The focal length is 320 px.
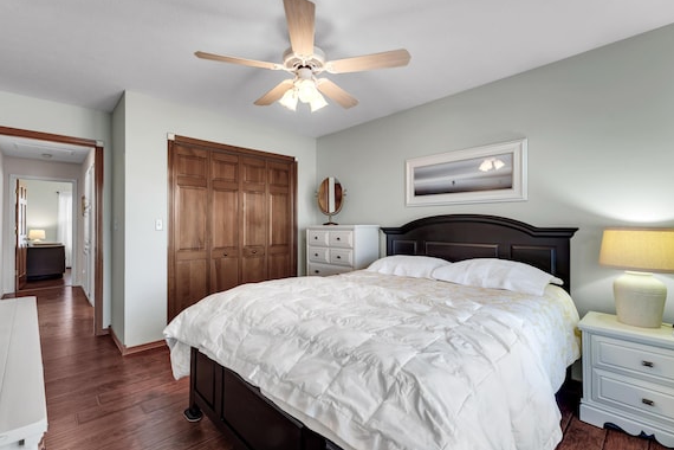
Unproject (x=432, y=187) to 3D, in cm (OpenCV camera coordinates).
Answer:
(99, -40, 344)

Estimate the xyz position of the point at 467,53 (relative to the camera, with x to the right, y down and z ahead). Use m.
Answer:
(0.99, -1.30, 2.48)

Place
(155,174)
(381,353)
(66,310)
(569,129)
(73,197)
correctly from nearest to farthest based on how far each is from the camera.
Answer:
(381,353), (569,129), (155,174), (66,310), (73,197)

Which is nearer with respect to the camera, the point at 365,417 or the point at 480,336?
the point at 365,417

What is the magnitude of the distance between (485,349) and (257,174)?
11.4 ft

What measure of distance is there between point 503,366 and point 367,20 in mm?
2022

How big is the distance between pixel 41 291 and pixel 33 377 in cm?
631

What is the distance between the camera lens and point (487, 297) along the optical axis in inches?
84.9

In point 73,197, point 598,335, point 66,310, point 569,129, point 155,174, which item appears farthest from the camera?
point 73,197

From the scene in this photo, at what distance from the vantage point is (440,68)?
106 inches

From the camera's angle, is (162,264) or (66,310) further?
(66,310)

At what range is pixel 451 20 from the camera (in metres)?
2.07

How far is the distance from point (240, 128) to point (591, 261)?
3703 mm

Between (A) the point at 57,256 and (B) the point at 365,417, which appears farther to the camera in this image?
(A) the point at 57,256

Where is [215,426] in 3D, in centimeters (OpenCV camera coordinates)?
(-71, 117, 187)

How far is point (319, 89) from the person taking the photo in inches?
92.3

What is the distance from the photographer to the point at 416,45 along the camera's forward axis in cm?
234

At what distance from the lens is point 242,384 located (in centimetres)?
158

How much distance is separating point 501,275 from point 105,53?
135 inches

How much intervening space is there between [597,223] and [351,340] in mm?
2248

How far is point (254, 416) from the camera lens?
152 centimetres

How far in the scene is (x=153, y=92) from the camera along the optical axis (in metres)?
3.06

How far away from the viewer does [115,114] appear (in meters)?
3.43
